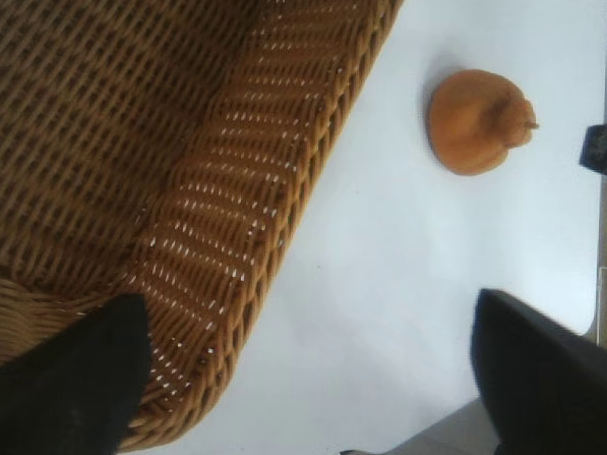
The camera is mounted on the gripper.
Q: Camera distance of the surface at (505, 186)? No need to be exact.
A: 50 cm
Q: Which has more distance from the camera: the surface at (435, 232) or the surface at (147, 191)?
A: the surface at (435, 232)
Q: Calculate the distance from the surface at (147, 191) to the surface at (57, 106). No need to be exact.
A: 6 cm
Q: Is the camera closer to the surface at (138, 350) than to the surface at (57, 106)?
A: yes
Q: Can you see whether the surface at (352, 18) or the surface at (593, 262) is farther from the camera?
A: the surface at (593, 262)
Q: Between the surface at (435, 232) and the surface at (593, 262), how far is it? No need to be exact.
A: 30 cm
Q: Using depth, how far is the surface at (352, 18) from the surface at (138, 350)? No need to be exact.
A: 20 cm
